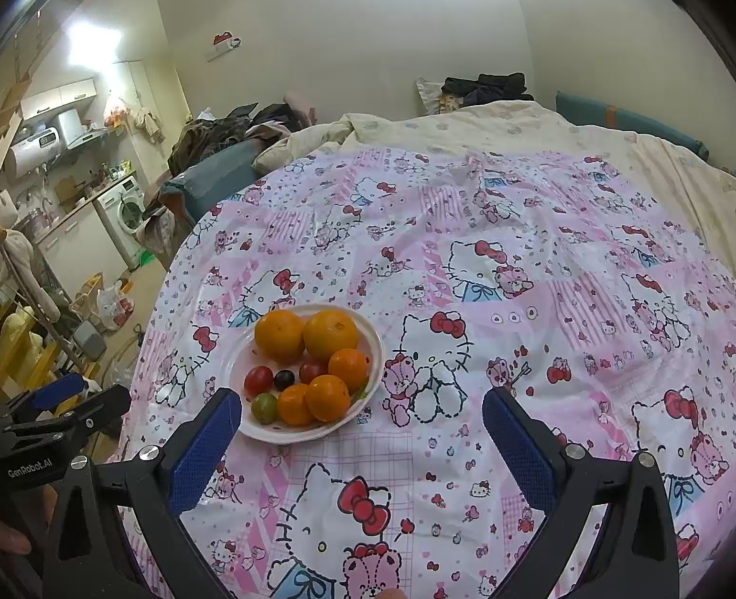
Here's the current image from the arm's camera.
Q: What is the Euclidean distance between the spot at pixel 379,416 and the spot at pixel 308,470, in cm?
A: 8.6cm
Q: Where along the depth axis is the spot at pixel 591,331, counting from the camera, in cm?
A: 26.0cm
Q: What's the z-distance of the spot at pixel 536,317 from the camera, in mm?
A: 299mm
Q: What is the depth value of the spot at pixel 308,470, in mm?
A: 238mm
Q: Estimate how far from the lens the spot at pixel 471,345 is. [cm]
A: 29.4cm
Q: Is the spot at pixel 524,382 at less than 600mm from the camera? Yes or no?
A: yes
